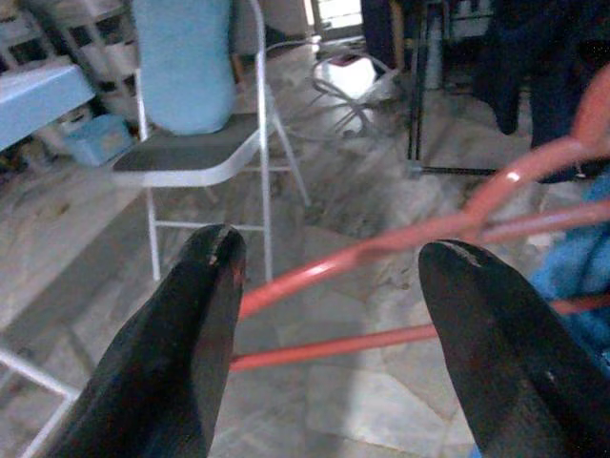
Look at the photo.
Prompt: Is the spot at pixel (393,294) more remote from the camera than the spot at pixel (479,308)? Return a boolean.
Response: true

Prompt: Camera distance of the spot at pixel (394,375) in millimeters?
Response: Roughly 844 mm from the viewpoint.

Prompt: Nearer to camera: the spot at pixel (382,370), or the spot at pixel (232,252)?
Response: I'd say the spot at pixel (232,252).

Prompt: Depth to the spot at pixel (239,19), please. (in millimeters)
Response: 963 mm or so.

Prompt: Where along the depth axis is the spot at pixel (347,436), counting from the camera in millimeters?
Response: Somewhere near 774 mm.

